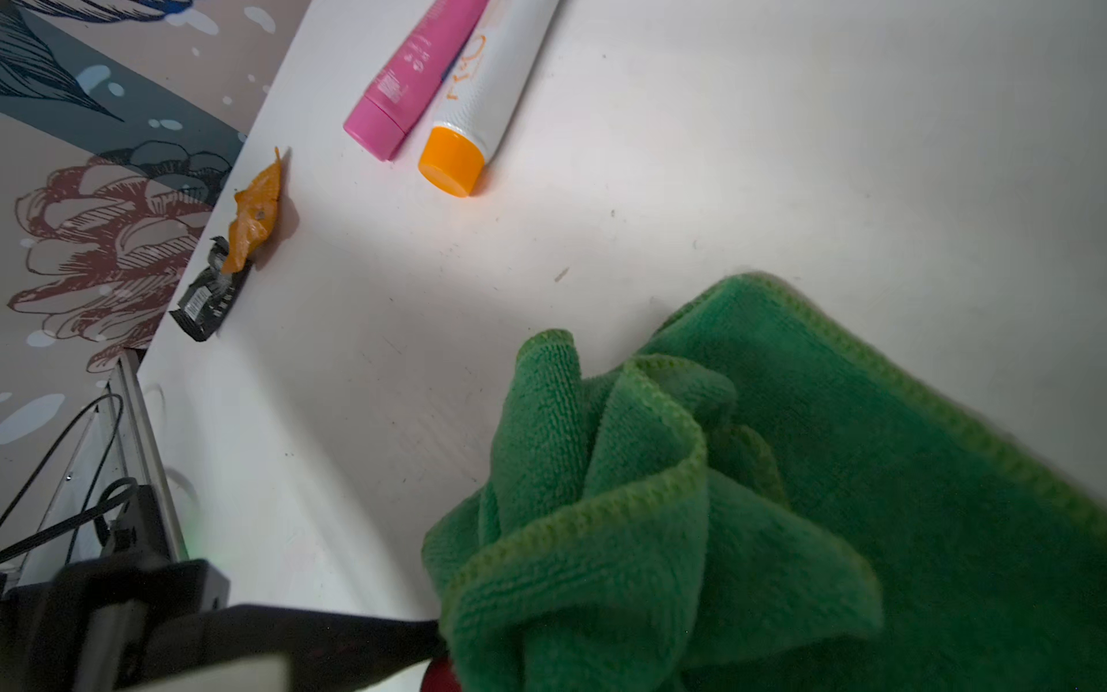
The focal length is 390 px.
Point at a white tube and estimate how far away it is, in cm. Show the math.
Position in the image: (486, 80)
Edges: (450, 75), (517, 102)
Size in the image = √((517 - 450)² + (102 - 75)²) = 72 px
True size ≈ 3.4 cm
Depth = focal length · true size / size in the image = 390 · 3.4 / 72 = 18.4 cm
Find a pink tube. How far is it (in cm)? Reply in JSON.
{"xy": [398, 97], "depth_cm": 21.9}
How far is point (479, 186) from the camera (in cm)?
17.8
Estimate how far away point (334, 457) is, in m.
0.21
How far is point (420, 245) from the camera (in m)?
0.20
